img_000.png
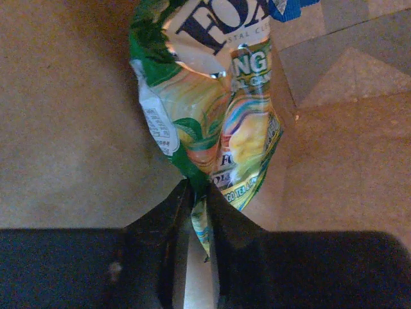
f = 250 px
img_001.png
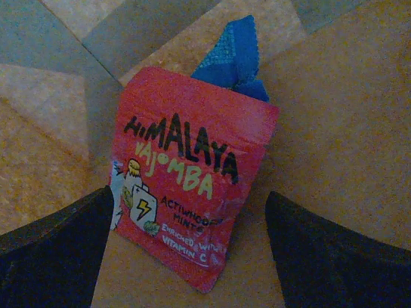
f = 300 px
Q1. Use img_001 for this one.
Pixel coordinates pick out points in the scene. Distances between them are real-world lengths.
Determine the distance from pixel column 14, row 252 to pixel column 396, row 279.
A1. ~8.2 cm

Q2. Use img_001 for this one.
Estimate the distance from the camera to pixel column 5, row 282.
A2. ~6.3 cm

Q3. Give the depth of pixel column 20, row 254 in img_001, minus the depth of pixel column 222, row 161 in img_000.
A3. -7.2 cm

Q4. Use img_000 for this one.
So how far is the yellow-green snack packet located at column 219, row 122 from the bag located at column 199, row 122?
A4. ~1.1 cm

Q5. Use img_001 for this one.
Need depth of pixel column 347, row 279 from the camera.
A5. ~7.2 cm

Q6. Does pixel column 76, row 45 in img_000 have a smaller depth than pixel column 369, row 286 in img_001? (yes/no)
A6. No

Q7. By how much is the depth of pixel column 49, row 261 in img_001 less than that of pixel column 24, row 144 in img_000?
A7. 2.2 cm

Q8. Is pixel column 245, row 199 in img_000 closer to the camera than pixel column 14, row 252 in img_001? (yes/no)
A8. No

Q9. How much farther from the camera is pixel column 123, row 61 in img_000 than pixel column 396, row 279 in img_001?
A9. 7.3 cm

